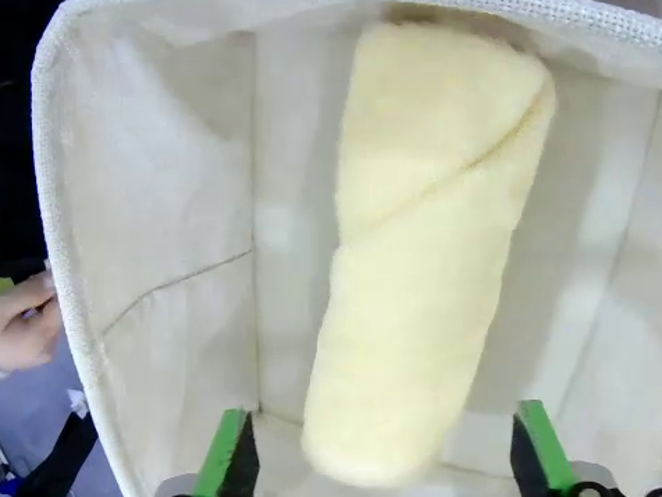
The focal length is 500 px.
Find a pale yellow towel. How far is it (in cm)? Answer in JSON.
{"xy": [424, 240], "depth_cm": 18.4}
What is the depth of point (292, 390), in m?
0.327
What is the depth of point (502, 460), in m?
0.312
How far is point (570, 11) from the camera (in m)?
0.084
